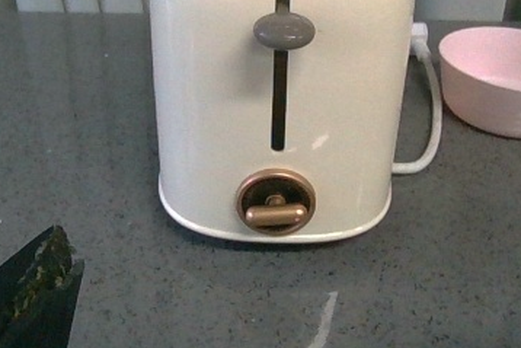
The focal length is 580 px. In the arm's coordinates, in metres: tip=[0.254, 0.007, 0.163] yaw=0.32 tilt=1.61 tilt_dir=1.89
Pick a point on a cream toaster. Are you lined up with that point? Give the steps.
Cream toaster: pixel (281, 66)
Where the gripper would land if it went straight down: below the image
Gap right in the image ≈ 0.006 m
Gap up in the image ≈ 0.148 m
Image right, in the arm's axes = (cos(yaw), sin(yaw)) = (cos(0.32), sin(0.32)) = (0.949, 0.315)
Image up, in the arm's axes = (-sin(yaw), cos(yaw)) = (-0.315, 0.949)
Move = gap right × image right + gap up × image up = 0.006 × (0.949, 0.315) + 0.148 × (-0.315, 0.949) = (-0.041, 0.142) m
New position = tip + move = (0.254, 0.007) + (-0.041, 0.142) = (0.213, 0.149) m
Length of the move = √((-0.041)² + 0.142²) = 0.148 m
Lined up (within 0.02 m)? 0.148 ≥ 0.02, so no
